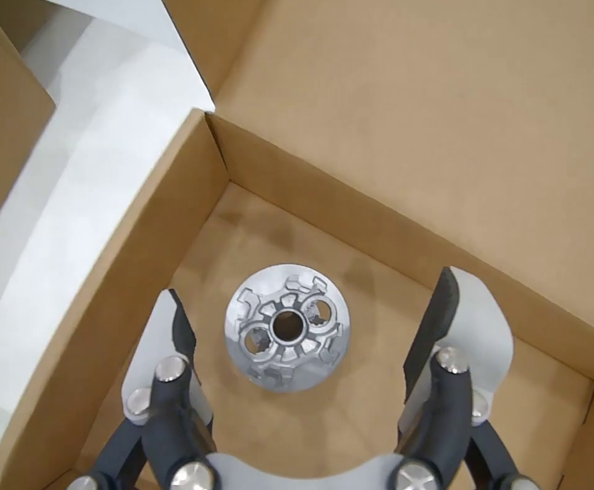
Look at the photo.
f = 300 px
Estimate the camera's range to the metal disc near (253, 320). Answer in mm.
Approximately 133 mm.
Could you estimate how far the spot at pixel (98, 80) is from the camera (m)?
Somewhere near 0.226 m.
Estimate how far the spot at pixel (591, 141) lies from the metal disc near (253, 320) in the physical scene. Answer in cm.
~17.9 cm
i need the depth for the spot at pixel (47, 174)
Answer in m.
Looks like 0.212 m.
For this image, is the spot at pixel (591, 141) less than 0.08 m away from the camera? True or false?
False
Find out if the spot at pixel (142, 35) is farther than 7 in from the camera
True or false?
True
